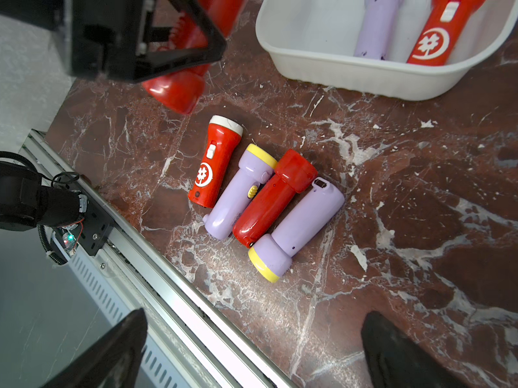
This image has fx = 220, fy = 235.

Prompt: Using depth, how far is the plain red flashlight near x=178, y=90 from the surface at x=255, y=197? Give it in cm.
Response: 14.9

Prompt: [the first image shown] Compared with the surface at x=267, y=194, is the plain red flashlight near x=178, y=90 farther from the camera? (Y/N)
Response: N.

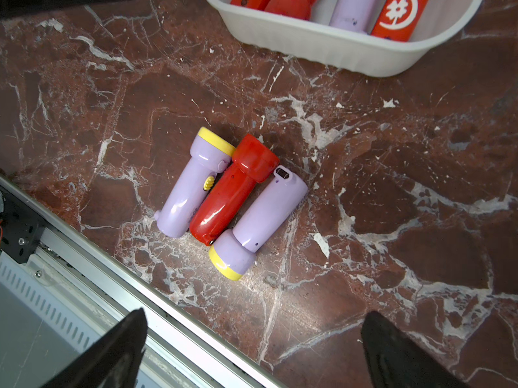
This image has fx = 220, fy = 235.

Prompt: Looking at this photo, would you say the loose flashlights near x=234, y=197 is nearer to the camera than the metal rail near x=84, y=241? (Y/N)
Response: Y.

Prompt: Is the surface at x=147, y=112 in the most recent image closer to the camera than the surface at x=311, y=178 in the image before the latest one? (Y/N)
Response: N.

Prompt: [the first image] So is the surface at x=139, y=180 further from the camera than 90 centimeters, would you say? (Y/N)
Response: N.

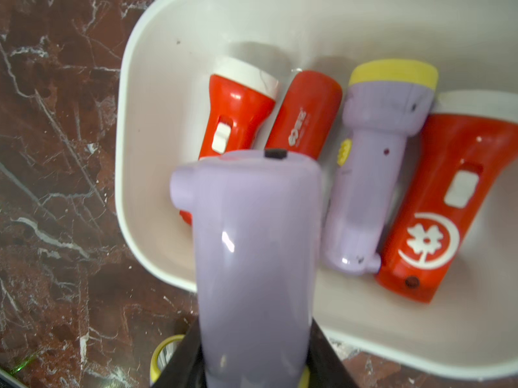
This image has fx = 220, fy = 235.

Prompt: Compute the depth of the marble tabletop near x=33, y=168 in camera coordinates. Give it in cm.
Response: 24.5

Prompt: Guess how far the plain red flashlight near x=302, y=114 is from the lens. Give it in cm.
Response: 13.4

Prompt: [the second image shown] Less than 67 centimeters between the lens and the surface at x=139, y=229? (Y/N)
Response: Y.

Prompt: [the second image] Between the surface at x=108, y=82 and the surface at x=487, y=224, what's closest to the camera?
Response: surface at x=487, y=224

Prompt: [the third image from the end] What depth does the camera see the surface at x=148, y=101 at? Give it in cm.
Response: 41.5

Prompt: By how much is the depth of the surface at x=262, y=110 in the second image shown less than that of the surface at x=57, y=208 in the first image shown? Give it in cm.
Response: 9.7

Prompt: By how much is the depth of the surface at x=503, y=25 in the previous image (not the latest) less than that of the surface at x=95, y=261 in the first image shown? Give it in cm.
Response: 15.0

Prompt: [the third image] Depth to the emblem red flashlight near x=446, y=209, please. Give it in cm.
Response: 12.6

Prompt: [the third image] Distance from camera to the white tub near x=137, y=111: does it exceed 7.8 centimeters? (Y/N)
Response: Y.

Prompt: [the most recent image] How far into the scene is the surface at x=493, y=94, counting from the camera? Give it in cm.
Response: 10.8

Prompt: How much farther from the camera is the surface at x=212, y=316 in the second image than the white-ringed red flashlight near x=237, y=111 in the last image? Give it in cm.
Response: 12.4

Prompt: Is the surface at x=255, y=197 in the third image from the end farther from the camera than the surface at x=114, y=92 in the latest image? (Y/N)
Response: Y.

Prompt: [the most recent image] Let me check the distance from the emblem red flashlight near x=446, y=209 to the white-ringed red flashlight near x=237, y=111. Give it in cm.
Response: 13.3

